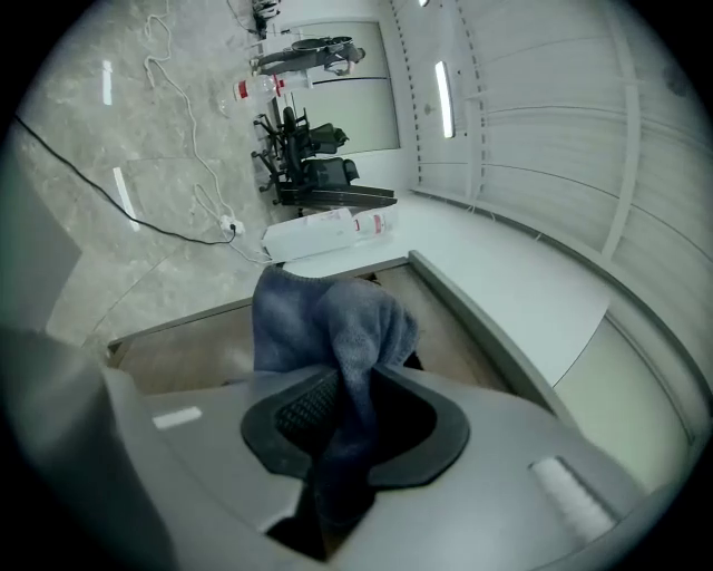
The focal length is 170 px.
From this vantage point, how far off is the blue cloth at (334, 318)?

0.10 m

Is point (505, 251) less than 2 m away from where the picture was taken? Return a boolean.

true

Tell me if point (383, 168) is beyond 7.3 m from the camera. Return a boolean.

false

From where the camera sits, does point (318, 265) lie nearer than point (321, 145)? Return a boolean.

true

